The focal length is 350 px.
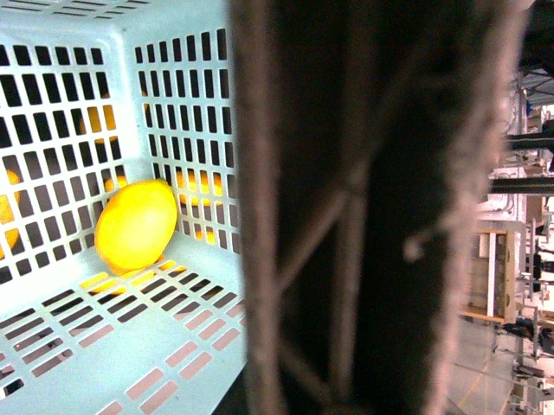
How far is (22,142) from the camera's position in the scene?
0.258 m

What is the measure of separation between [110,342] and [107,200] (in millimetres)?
132

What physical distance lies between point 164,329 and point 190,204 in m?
0.118

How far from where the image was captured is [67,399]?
20.8 cm

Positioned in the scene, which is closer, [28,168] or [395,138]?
[395,138]

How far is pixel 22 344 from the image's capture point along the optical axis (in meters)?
0.250

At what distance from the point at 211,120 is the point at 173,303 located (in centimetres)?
15.5

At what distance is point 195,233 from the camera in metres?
0.334

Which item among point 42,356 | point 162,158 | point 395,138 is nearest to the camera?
point 395,138

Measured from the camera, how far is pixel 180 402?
0.672ft

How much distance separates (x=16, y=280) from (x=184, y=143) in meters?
0.176

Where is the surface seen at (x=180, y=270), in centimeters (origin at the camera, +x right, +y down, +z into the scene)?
(-9.2, 5.5, 32.9)

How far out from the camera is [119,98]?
1.007 ft

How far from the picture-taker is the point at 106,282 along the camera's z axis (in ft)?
1.036

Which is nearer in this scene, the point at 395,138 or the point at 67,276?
the point at 395,138

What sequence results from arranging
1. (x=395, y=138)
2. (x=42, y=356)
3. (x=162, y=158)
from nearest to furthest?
(x=395, y=138) → (x=42, y=356) → (x=162, y=158)

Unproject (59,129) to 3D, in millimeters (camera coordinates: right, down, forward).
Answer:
(-176, -67, 277)

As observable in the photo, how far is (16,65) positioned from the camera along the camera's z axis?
244 mm

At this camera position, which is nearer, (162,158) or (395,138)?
(395,138)

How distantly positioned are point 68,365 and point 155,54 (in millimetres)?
241

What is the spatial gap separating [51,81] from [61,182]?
80mm

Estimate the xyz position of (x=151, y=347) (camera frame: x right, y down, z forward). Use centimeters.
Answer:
(-8.9, 9.7, 24.4)

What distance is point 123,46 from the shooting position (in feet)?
0.961
